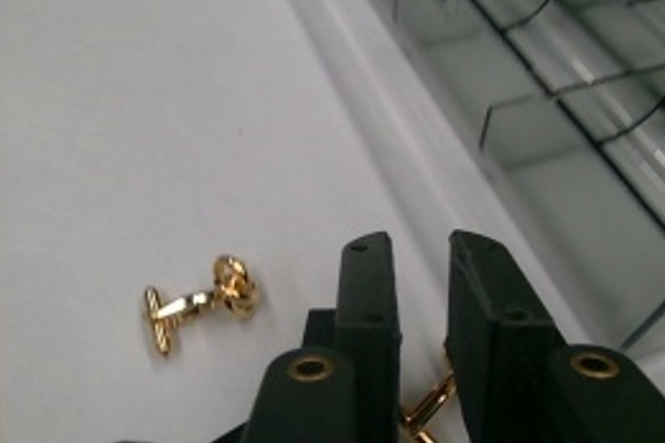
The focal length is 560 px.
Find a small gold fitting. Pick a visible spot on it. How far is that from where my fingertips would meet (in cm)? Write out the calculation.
Where the fingertips would meet: at (417, 271), depth: about 11.2 cm
Small gold fitting: at (233, 294), depth: about 12.2 cm
Ahead = object depth - fingertip depth = 12.2 - 11.2 = 1.0 cm
Right of the fingertips: about -4.0 cm
Down from the fingertips: about 0.6 cm
Distance = sqrt(ahead^2 + right^2 + down^2) = sqrt(1.0^2 + (-4.0)^2 + 0.6^2) = 4.2 cm
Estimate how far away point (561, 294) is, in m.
0.134
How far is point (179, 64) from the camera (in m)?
0.180
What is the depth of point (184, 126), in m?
0.164
